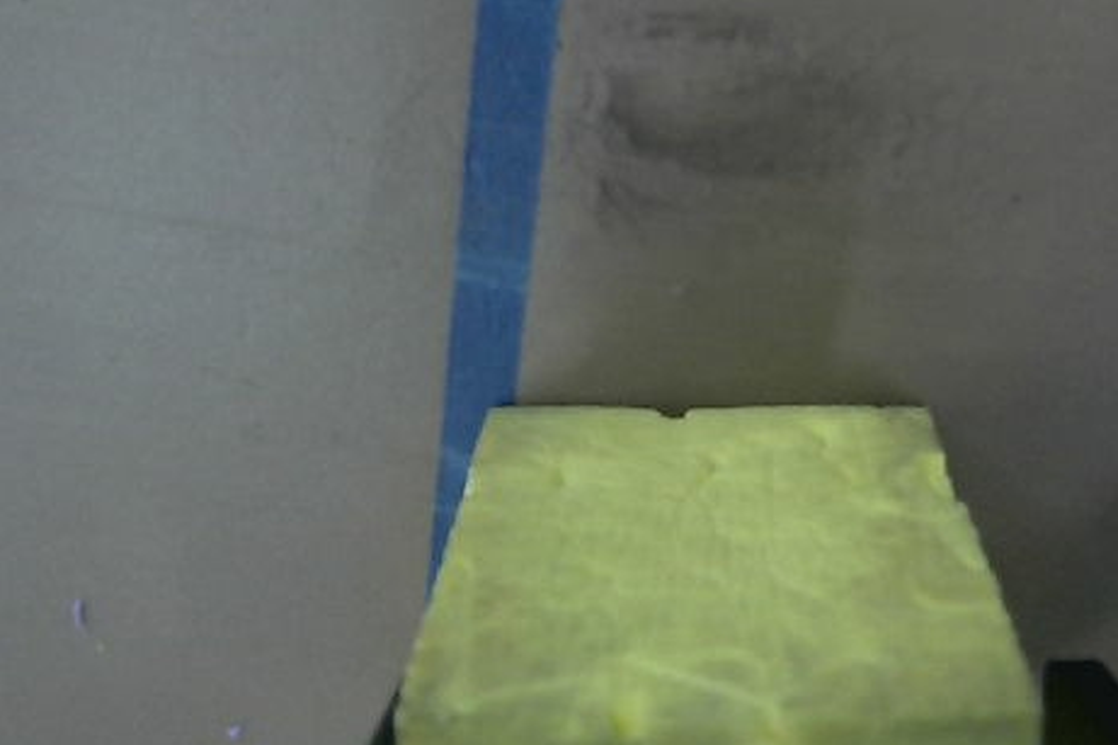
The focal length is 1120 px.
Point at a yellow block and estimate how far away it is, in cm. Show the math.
Location: (719, 646)
Endpoints: (420, 639), (1014, 639)
Span in the image = 1014 − 420 = 594 px
Actual span ≈ 6.0 cm
Distance from the camera = focal length × actual span / span in the image = 1120 × 6.0 / 594 = 11.3 cm
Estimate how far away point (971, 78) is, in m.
0.14
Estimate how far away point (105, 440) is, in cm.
16.8
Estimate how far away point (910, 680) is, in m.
0.11
